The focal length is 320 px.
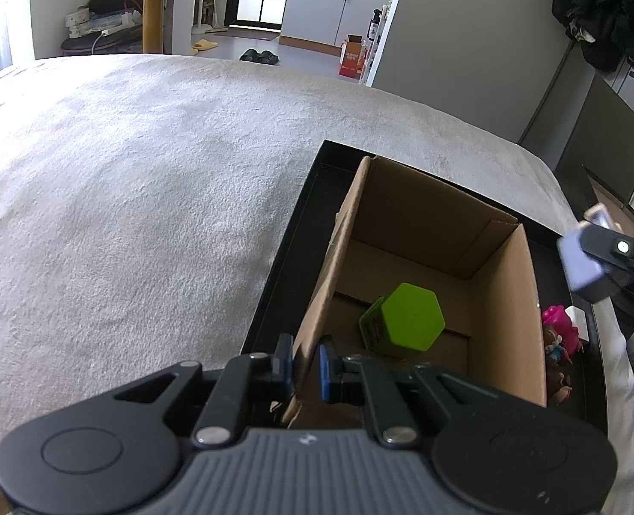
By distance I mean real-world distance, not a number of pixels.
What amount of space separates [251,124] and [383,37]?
1286 millimetres

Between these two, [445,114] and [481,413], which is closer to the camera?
[481,413]

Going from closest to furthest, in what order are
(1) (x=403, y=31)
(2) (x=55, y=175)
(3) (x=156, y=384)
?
(3) (x=156, y=384)
(2) (x=55, y=175)
(1) (x=403, y=31)

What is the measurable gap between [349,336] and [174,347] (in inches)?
5.16

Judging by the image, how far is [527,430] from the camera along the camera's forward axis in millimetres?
52

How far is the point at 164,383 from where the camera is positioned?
75mm

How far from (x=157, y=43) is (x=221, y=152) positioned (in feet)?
2.748

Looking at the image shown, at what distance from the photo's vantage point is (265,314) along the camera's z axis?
0.782ft

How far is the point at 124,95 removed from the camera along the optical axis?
459 mm

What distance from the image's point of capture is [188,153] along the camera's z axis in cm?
35.7

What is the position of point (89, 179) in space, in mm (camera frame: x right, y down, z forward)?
(-269, -96, 301)

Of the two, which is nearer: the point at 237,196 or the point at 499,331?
the point at 499,331

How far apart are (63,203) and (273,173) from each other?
25.1 centimetres

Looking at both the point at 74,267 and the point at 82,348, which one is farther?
the point at 74,267

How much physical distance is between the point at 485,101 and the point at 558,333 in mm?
1514

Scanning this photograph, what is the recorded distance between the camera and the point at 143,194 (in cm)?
29.8

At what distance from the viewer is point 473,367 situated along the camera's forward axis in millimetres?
232

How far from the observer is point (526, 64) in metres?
1.118

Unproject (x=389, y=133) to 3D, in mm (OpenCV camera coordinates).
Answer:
(127, -217, 520)

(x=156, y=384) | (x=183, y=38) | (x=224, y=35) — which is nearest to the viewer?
(x=156, y=384)

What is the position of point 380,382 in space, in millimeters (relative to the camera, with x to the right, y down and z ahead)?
(18, 34, 82)

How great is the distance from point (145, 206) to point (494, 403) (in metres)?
0.326

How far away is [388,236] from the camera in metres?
0.286
